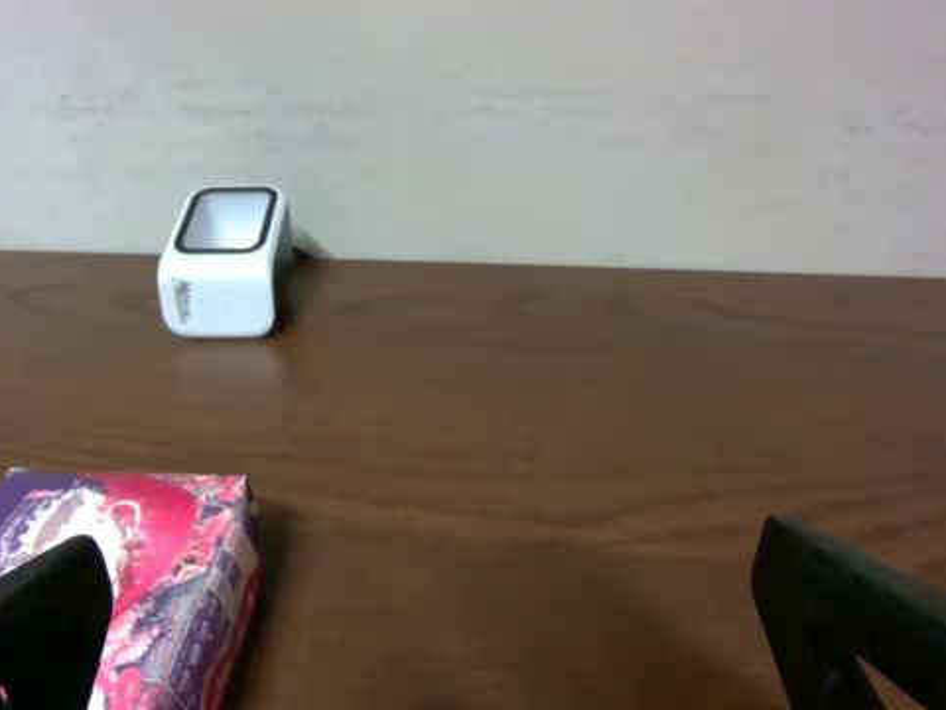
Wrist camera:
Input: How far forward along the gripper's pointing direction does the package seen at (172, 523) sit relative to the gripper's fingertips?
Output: Approximately 0.128 metres.
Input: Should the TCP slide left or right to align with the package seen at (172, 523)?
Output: Easy: left.
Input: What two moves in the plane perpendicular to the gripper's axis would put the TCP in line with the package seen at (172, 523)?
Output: You'd move 0.097 metres left and 0.094 metres down.
